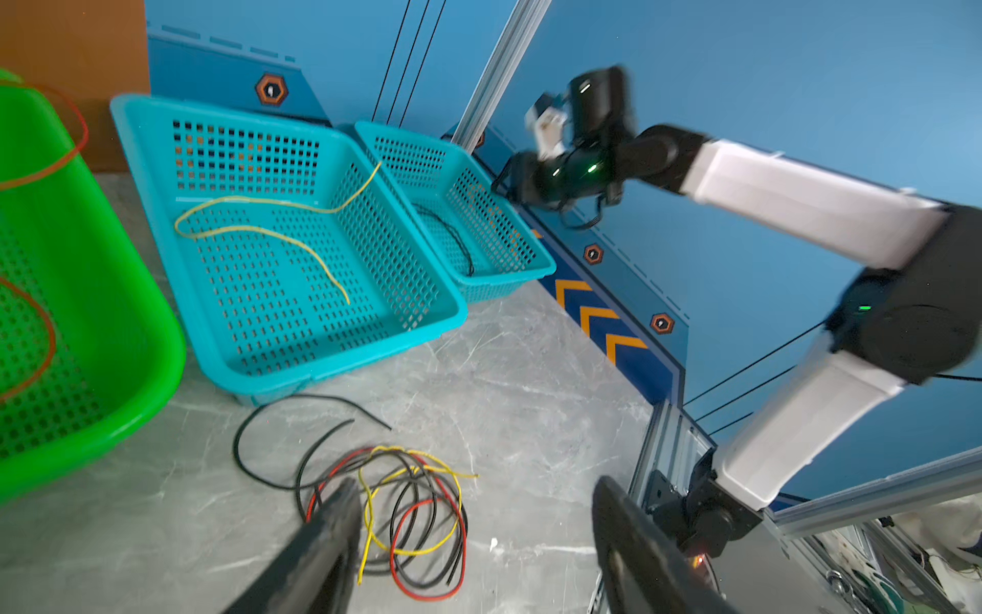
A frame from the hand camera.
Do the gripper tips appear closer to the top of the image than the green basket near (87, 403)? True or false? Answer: False.
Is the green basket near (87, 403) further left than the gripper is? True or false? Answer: True.
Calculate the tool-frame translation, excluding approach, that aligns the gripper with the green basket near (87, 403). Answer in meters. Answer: Left: 0.310 m / down: 0.101 m.
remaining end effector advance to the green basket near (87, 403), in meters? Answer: 0.145 m.
